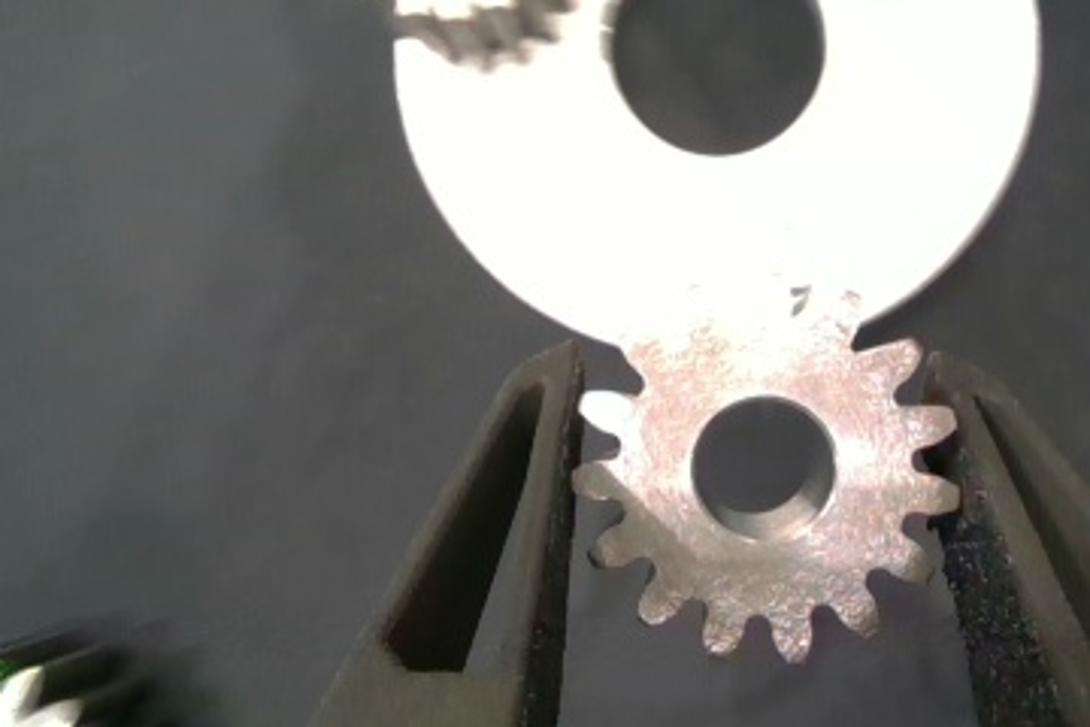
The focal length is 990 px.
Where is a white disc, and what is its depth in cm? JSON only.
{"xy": [604, 216], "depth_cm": 21.3}
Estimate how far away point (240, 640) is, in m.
0.224
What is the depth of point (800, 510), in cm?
10.8
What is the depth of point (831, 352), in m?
0.104
